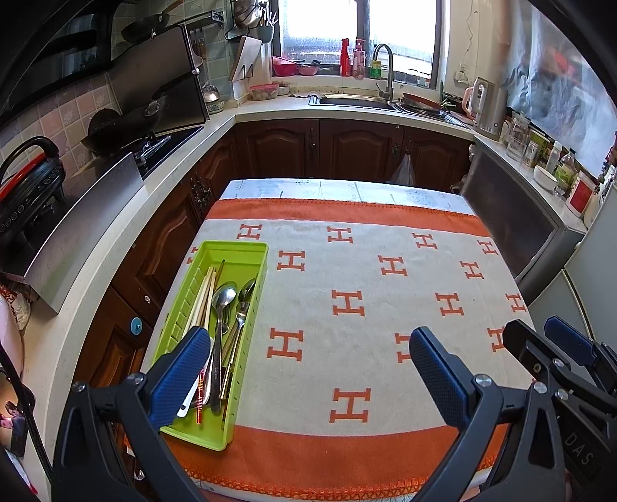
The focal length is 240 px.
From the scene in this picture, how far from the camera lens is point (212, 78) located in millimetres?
800

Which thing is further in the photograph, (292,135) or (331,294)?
(292,135)

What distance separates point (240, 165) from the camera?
0.984m

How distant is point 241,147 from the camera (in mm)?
928

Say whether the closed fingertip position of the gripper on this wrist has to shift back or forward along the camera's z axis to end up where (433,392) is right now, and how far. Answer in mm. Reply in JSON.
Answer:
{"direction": "back", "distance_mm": 53}

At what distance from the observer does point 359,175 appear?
1.013 metres

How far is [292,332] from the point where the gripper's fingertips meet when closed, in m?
0.197

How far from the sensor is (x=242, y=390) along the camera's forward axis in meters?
0.259

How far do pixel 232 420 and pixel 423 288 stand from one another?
342mm

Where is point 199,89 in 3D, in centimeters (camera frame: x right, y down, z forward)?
(-40.4, -64.6, 64.8)

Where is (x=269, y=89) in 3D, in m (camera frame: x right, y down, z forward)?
(-0.195, -0.893, 0.979)

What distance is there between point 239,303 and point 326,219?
0.249 metres

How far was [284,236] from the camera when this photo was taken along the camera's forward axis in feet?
1.455

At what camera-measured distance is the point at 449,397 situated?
0.065 m

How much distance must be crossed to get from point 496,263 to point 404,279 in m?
0.250

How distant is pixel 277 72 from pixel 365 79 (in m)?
0.531

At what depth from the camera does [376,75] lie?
1064 millimetres

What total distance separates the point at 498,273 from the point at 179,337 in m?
0.595

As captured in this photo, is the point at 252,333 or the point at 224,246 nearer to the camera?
the point at 252,333

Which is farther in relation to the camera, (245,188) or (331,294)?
(245,188)

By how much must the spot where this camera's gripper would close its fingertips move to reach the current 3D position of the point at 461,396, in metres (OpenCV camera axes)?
(0.053, 0.011, -0.071)

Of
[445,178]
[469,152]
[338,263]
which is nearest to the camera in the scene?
[338,263]

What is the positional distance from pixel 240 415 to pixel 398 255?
36.2 cm

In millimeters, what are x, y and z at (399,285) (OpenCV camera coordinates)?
(151, 38, 366)

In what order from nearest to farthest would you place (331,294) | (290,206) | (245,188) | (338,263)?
(331,294) → (338,263) → (290,206) → (245,188)

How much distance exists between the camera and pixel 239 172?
986mm

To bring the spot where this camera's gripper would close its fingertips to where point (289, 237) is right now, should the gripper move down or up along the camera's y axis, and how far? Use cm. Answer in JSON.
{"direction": "up", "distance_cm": 8.0}
